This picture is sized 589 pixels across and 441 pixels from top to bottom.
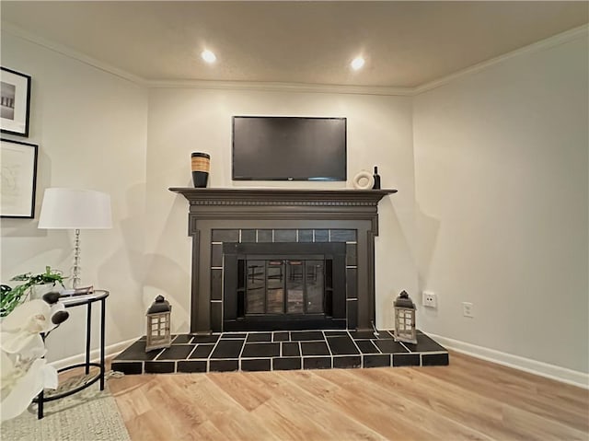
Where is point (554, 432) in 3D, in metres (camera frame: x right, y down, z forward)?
(1.33, 1.08, 1.33)

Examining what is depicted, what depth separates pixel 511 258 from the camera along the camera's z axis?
79.4 inches

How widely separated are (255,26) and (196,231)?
1.67 metres

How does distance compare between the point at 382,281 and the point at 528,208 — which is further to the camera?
the point at 382,281

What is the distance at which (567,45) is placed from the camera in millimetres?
1841

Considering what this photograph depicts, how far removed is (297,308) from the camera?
2.48 m

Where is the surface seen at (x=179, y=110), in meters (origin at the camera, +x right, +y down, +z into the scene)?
(-1.07, -1.03, 2.43)

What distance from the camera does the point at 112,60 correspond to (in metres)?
2.14

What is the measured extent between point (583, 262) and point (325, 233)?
1815mm

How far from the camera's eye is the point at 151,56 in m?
2.09

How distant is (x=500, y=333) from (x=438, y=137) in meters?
1.72

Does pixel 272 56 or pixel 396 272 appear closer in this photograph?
pixel 272 56

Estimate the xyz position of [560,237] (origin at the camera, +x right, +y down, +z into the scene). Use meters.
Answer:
(1.88, 0.12, 1.83)

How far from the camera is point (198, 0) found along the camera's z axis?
5.21 feet

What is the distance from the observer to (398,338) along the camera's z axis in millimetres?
2193

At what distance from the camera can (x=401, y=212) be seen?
2504 mm

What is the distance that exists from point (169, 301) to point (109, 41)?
6.95 ft

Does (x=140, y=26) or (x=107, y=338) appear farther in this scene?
(x=107, y=338)

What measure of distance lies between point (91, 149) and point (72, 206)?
832 mm

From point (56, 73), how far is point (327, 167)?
226 cm

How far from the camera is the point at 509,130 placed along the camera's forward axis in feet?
6.72
